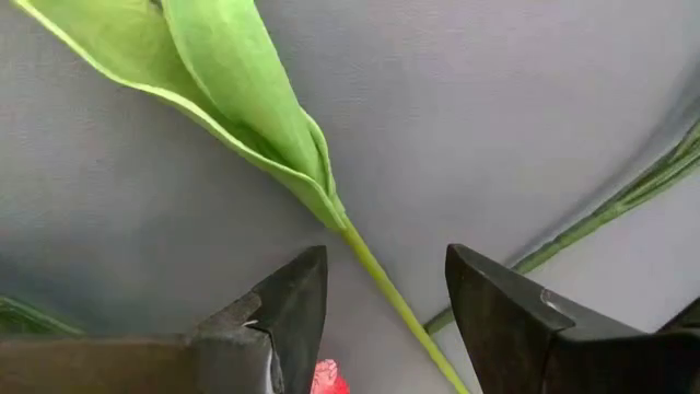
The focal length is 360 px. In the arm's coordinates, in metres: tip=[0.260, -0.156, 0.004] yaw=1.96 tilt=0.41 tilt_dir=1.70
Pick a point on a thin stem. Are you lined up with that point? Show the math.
Thin stem: pixel (385, 287)
Spot straight below the gripper: (380, 254)
Error right in the picture: about 0.003 m
Error up in the picture: about -0.014 m
Picture right, in the arm's axes = (cos(yaw), sin(yaw)) = (cos(1.96), sin(1.96)) = (-0.379, 0.925)
Picture up, in the arm's axes = (-sin(yaw), cos(yaw)) = (-0.925, -0.379)
Move = error right * picture right + error up * picture up = 0.003 * (-0.379, 0.925) + (-0.014) * (-0.925, -0.379) = (0.012, 0.008) m
New position = tip + move = (0.260, -0.156) + (0.012, 0.008) = (0.272, -0.148) m
Length of the move = sqrt(0.012^2 + 0.008^2) = 0.014 m
Lined up (within 0.02 m)? 0.014 < 0.02, so yes
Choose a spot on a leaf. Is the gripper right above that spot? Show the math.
Leaf: pixel (252, 99)
Spot straight below the gripper: (380, 254)
Error right in the picture: about -0.035 m
Error up in the picture: about 0.052 m
Picture right, in the arm's axes = (cos(yaw), sin(yaw)) = (cos(1.96), sin(1.96)) = (-0.379, 0.925)
Picture up, in the arm's axes = (-sin(yaw), cos(yaw)) = (-0.925, -0.379)
Move = error right * picture right + error up * picture up = -0.035 * (-0.379, 0.925) + 0.052 * (-0.925, -0.379) = (-0.035, -0.052) m
New position = tip + move = (0.260, -0.156) + (-0.035, -0.052) = (0.225, -0.208) m
Length of the move = sqrt((-0.035)^2 + (-0.052)^2) = 0.063 m
Lined up (within 0.02 m)? 0.063 >= 0.02, so no
